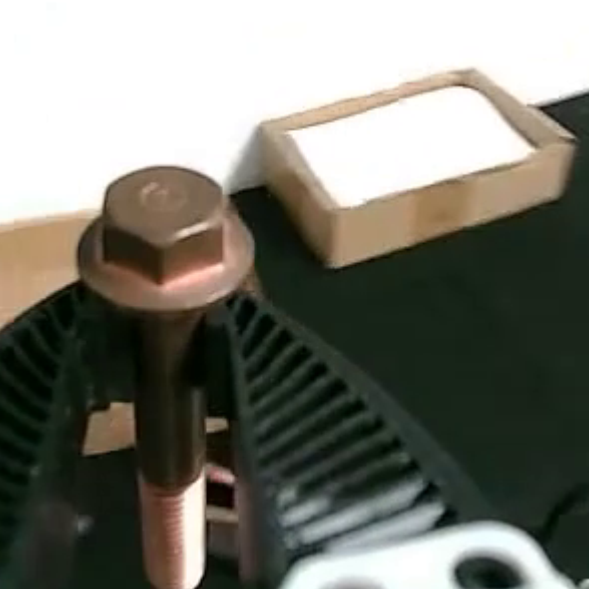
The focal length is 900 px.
- If you read the photo like a line of English text, does the copper bolt at pixel (x=165, y=253) come before or after the middle?
= before
- If the cardboard box at pixel (x=409, y=217) were slid straight up to the top edge of the photo, would it still be in the right half?
= yes
- Sweeping your eyes across from the left edge, would the cardboard box at pixel (x=409, y=217) be seen after or before the midpoint?
= after
- Suppose another picture is butted against this photo's left edge. Is the copper bolt at pixel (x=165, y=253) nearer that shared border than the opposite edge?
= yes
